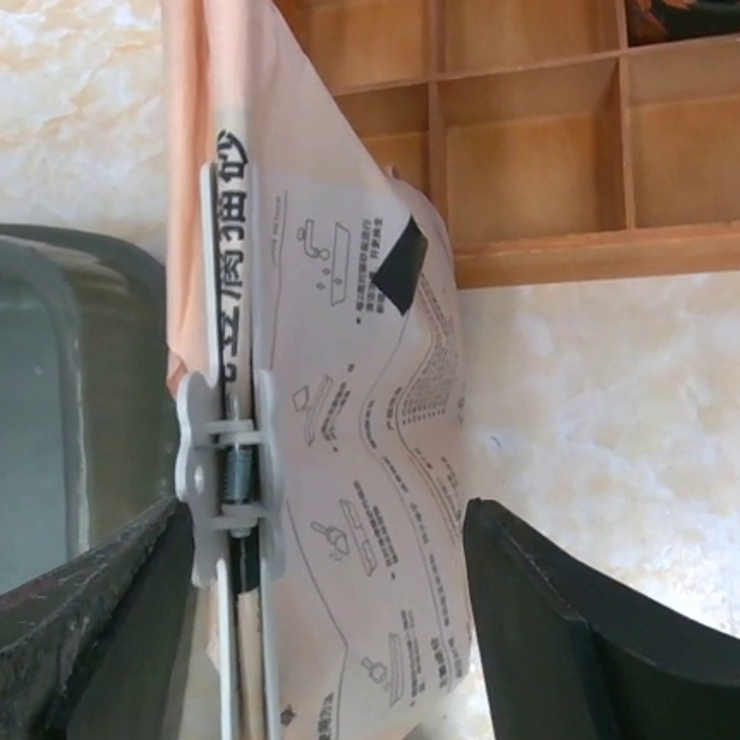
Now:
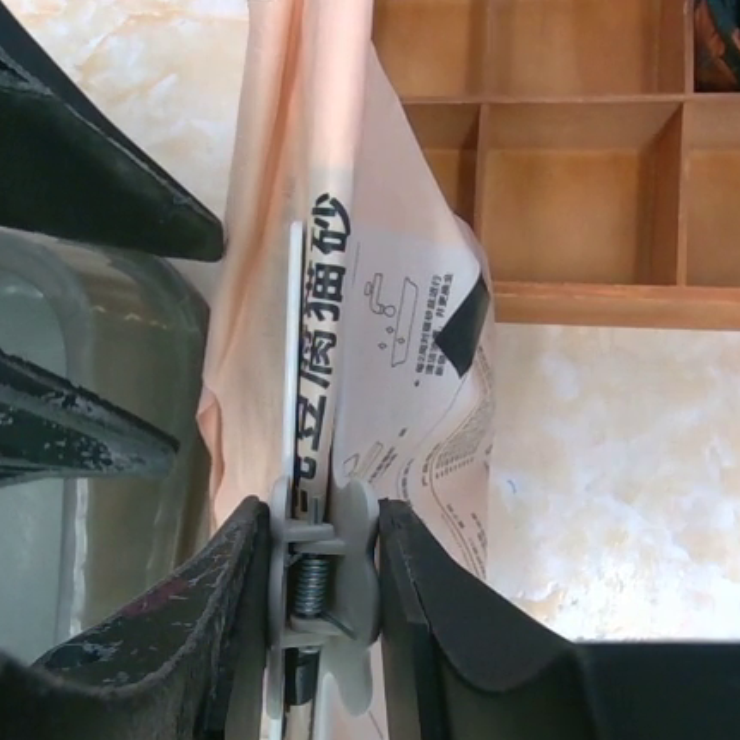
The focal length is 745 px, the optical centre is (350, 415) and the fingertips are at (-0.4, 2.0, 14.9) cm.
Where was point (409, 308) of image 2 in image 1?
[343, 250]
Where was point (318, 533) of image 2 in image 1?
[238, 425]
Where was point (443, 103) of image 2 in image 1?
[395, 87]
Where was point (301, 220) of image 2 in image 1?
[210, 159]
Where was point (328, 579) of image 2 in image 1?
[253, 468]
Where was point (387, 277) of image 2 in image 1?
[318, 223]
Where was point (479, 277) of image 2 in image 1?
[411, 221]
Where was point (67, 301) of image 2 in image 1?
[57, 298]
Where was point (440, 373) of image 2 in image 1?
[381, 311]
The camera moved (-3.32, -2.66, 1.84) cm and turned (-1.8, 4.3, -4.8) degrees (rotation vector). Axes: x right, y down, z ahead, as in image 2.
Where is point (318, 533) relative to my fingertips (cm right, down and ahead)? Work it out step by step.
In image 1: (238, 425)
Lens distortion: small
Without the rotation = (238, 425) rotated by (1.8, -4.3, 4.8) degrees = (181, 390)
Disparity in y = 390 - 533 = -143 px
Pixels from centre = 390 - 415 = -25 px
Depth = (focal length * move down - pixels from centre * move ahead) / disparity = (745 * (-2.66) - (-25) * 1.84) / (-143) = (-1981.7 - (-46)) / (-143) = -1935.7 / (-143) = 13.5 cm
Right of the camera = (x - centre x) * depth / focal length = (318 - 350) * 13.5 / 745 = -0.6 cm
Down from the camera = (y - centre y) * depth / focal length = (533 - 415) * 13.5 / 745 = 2.1 cm
Offset = (right, down, depth) - fingertips = (-0.6, 2.1, 13.5) - (-0.4, 2.0, 14.9) = (-0.2, 0.1, -1.4) cm
Would the fingertips close on that exact spot? maybe
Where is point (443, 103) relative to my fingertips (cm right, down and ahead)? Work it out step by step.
In image 1: (395, 87)
Lens distortion: small
Without the rotation = (395, 87) rotated by (1.8, -4.3, 4.8) degrees = (368, 62)
Disparity in x = 368 - 443 = -75 px
Pixels from centre = 368 - 350 = 18 px
Depth = (focal length * move right - pixels from centre * move ahead) / disparity = (745 * (-3.32) - 18 * 1.84) / (-75) = (-2473.4 - 33.12) / (-75) = -2506.52 / (-75) = 33.4 cm
Right of the camera = (x - centre x) * depth / focal length = (443 - 350) * 33.4 / 745 = 4.2 cm
Down from the camera = (y - centre y) * depth / focal length = (103 - 415) * 33.4 / 745 = -14.0 cm
Offset = (right, down, depth) - fingertips = (4.2, -14.0, 33.4) - (-0.4, 2.0, 14.9) = (4.6, -16.0, 18.5) cm
Would the fingertips close on that exact spot? no
